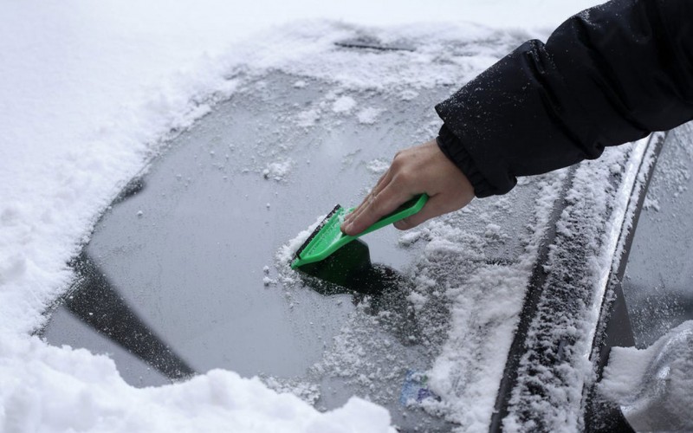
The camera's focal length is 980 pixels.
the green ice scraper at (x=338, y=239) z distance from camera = 116.7 cm
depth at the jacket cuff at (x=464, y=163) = 112.1 cm
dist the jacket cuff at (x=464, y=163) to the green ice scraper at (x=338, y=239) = 17.6 cm
